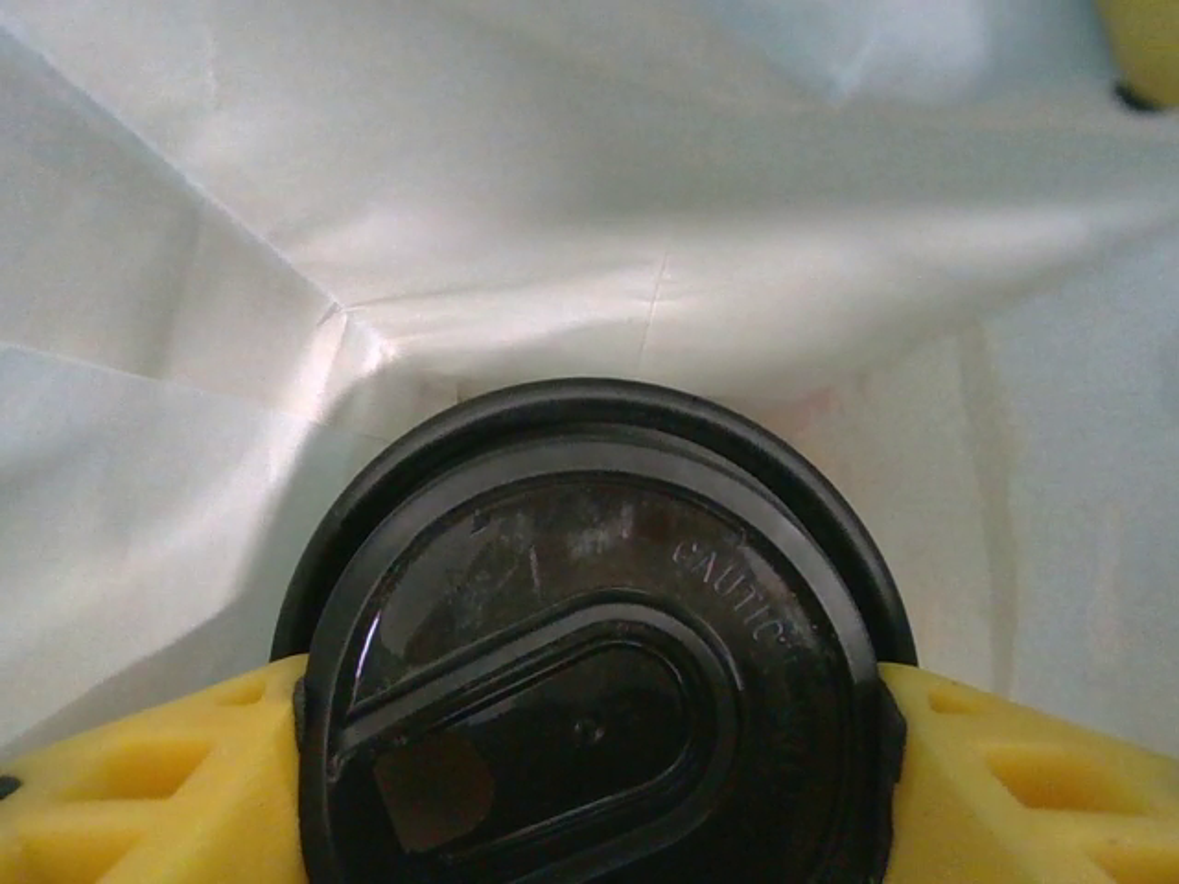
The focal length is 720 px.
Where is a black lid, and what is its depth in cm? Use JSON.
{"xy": [599, 616], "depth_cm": 8.3}
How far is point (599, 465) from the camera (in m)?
0.085
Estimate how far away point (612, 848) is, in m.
0.080
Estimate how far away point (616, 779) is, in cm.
8.3
